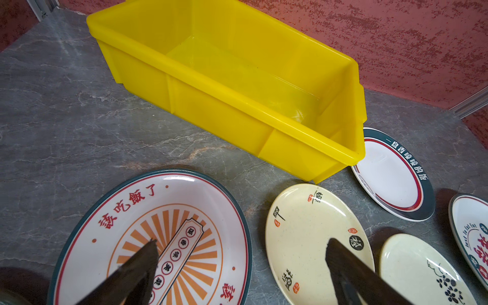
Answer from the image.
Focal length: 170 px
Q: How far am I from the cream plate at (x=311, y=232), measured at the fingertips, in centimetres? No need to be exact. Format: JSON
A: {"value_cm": 18}
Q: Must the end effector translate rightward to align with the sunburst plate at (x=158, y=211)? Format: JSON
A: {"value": false}
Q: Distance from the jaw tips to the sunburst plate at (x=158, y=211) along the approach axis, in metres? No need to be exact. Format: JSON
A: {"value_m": 0.09}
